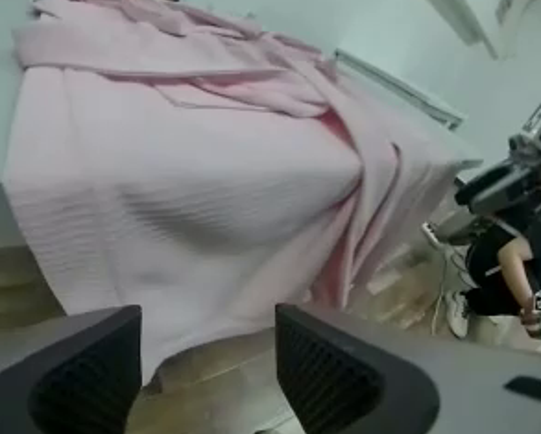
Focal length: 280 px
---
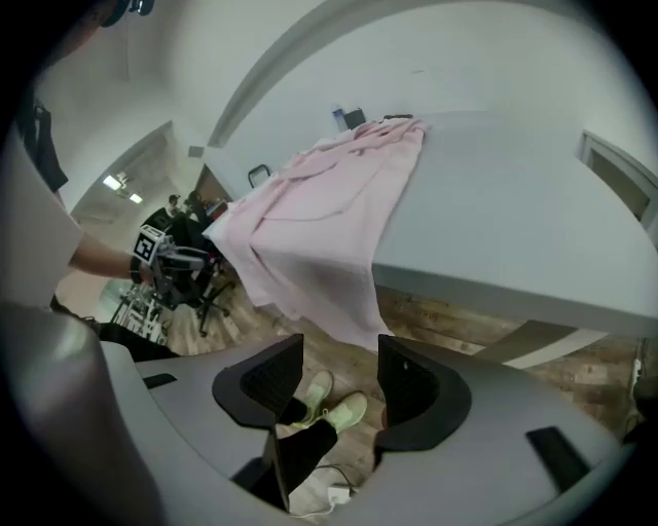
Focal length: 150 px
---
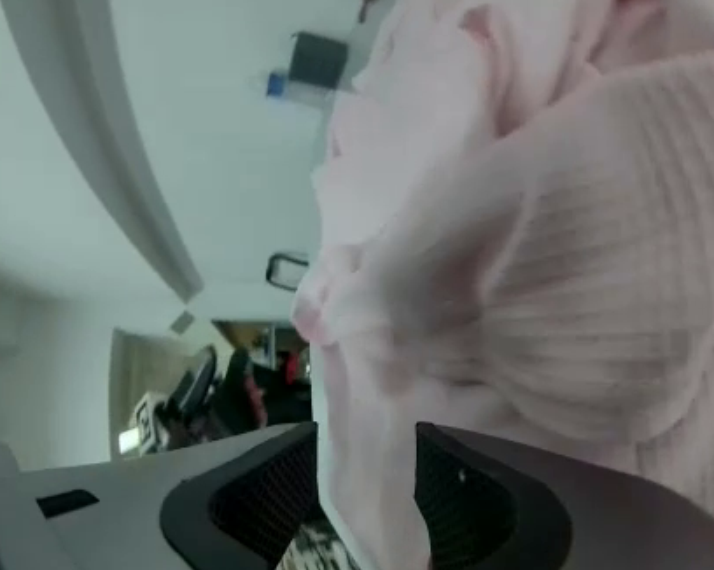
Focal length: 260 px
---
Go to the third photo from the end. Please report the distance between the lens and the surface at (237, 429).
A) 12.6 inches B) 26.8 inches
B
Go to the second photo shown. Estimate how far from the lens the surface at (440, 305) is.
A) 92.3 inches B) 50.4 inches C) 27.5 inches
C
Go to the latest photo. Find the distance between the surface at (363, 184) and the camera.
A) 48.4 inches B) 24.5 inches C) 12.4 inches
C
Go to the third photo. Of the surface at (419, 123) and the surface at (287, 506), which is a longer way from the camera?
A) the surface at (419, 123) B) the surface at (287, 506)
A
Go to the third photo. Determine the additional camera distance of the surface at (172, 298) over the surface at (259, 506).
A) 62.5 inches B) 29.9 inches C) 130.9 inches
A
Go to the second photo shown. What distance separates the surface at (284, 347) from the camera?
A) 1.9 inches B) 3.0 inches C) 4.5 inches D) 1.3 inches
B
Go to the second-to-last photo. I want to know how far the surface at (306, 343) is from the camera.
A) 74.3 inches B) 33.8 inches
B
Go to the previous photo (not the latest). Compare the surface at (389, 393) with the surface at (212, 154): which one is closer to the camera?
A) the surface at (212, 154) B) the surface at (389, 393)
B
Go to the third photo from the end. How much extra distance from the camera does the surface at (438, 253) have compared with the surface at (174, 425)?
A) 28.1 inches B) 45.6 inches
B
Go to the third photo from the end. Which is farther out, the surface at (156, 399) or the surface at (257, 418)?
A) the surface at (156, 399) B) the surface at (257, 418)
B
